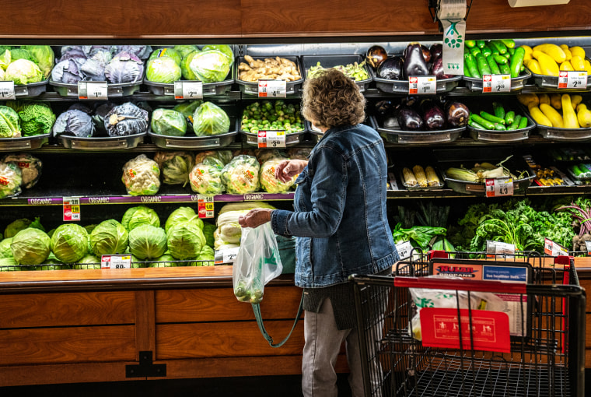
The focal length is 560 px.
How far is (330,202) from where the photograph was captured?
7.83 ft

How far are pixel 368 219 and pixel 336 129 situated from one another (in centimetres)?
43

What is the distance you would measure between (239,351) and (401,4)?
2.32 metres

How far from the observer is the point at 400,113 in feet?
12.4

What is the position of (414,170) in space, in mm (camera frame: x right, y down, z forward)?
(830, -199, 3887)

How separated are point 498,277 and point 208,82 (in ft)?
7.62

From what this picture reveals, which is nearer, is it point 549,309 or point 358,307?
point 358,307

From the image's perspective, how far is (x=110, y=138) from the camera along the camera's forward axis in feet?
11.5

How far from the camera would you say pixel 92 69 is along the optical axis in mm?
3623

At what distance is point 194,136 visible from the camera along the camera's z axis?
365 centimetres

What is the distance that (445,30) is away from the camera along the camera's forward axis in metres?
3.36

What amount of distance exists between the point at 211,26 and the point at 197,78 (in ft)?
1.22

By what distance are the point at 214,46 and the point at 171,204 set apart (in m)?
1.17

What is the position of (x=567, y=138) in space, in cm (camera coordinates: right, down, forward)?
(178, -40, 364)

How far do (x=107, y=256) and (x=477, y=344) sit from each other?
262 cm

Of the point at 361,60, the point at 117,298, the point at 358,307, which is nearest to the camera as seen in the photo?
the point at 358,307

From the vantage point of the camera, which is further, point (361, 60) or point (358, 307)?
point (361, 60)

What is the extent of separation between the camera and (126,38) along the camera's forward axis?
3371 millimetres

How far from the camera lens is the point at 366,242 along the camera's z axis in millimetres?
2510

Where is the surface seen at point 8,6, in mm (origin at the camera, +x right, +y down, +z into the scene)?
(-1716, -1145, 3314)

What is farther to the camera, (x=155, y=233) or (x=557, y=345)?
(x=155, y=233)

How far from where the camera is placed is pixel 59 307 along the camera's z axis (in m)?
3.19

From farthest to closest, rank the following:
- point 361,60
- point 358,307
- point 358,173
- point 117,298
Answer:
point 361,60, point 117,298, point 358,173, point 358,307
